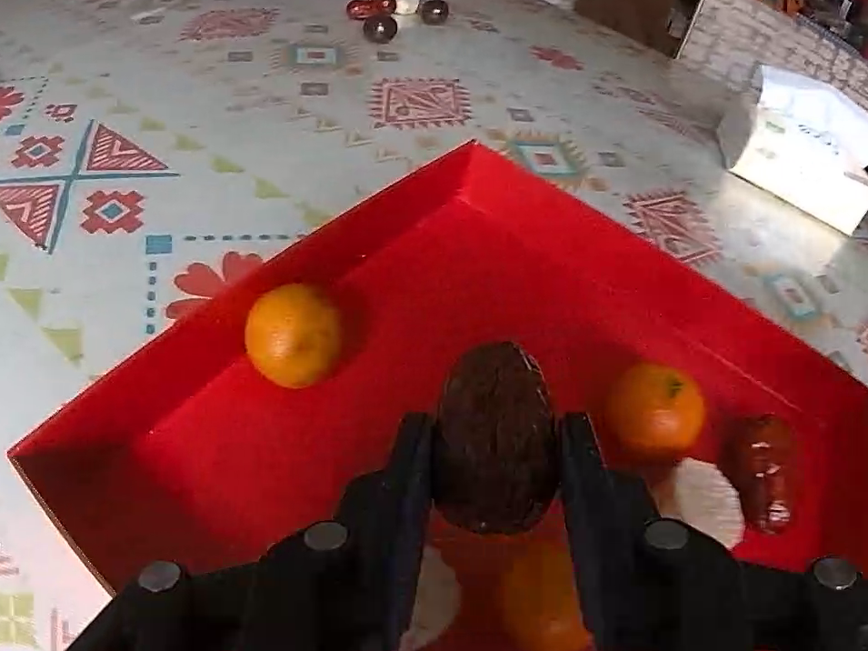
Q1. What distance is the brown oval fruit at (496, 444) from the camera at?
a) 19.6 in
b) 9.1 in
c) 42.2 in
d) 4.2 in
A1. d

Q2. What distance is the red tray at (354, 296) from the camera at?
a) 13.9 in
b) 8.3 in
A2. b

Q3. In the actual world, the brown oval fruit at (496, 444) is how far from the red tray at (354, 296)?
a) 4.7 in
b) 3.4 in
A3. a

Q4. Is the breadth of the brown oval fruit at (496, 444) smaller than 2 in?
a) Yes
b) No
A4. a

